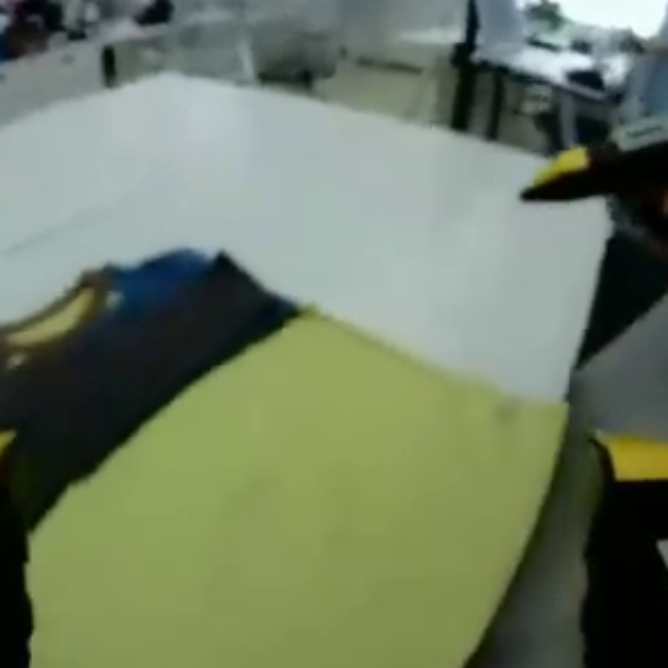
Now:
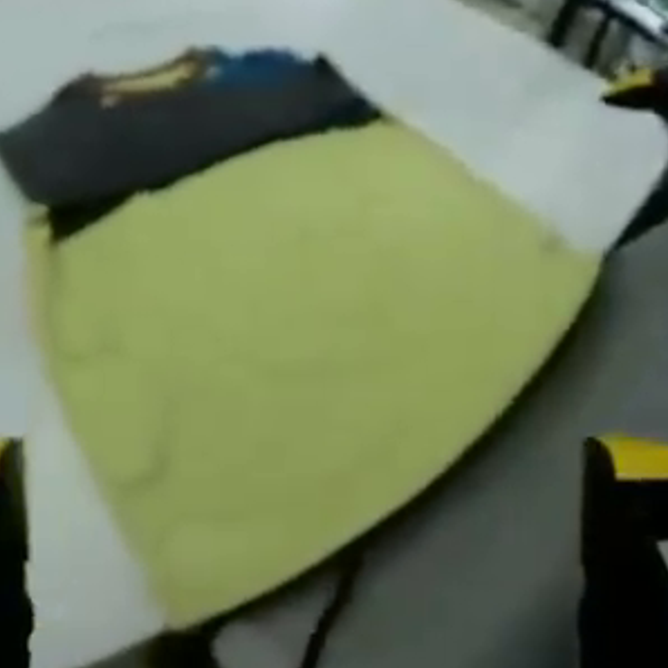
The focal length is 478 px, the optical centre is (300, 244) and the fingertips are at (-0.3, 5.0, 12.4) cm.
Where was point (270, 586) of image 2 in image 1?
out of view
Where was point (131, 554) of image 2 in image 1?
out of view
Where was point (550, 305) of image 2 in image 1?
[521, 481]
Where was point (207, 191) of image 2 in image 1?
[139, 463]
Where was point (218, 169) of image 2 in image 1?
[143, 433]
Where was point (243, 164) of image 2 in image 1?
[167, 420]
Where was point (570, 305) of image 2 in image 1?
[543, 473]
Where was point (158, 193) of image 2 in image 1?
[88, 480]
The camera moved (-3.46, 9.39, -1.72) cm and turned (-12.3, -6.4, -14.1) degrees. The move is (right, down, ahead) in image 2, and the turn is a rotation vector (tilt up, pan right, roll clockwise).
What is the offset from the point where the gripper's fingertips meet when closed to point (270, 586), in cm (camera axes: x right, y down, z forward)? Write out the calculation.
Match in image 1: out of view, so can't triangulate
Depth ≈ 16.0 cm
Right of the camera ≈ -1.3 cm
Down from the camera ≈ 14.2 cm
From the fingertips = (right, down, depth) - fingertips = (-1.3, 14.2, 16.0) - (-0.3, 5.0, 12.4) = (-1.0, 9.2, 3.6) cm
Would the fingertips close on that exact spot? no
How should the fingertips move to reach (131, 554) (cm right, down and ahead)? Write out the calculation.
Match in image 1: out of view, so can't triangulate
Depth ≈ 16.2 cm
Right of the camera ≈ -7.2 cm
Down from the camera ≈ 13.2 cm
From the fingertips = (right, down, depth) - fingertips = (-7.2, 13.2, 16.2) - (-0.3, 5.0, 12.4) = (-6.9, 8.2, 3.8) cm
Would the fingertips close on that exact spot? no
